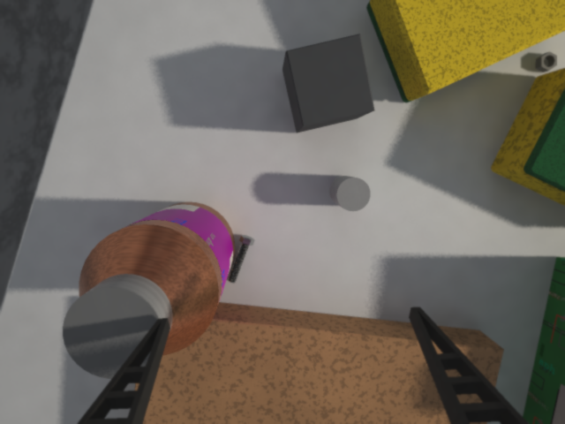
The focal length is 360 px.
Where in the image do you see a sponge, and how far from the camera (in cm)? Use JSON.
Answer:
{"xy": [456, 36], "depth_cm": 18.4}

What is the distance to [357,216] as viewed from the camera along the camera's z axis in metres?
0.228

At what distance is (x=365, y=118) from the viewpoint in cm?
22.0

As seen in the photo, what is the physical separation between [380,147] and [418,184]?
3.4 cm

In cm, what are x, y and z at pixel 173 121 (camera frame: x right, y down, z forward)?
(-6.5, -5.4, 21.5)

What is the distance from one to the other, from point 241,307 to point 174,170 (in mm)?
95

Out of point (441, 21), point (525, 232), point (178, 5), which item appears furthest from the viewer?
point (525, 232)

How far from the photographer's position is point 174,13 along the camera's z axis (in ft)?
0.678

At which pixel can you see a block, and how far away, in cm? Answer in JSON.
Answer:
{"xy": [327, 83], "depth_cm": 17.9}

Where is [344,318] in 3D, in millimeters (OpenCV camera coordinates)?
(40, 69, 232)

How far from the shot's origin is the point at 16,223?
63.3 cm

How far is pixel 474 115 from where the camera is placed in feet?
0.732

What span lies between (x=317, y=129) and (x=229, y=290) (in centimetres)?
11.6

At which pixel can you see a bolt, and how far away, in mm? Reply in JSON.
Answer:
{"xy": [240, 256], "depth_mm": 222}

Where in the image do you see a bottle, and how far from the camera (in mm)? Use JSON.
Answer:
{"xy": [149, 285], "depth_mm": 118}

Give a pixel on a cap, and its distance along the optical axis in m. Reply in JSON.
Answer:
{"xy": [350, 193], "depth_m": 0.201}

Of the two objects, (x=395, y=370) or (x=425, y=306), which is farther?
(x=425, y=306)

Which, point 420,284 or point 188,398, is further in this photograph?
point 420,284

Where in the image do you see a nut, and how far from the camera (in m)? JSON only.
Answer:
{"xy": [550, 59], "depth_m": 0.218}

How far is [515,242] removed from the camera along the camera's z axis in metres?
0.236

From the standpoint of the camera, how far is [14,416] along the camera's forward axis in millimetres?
236

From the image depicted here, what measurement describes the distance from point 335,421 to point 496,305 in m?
0.131

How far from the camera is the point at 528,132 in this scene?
0.674ft
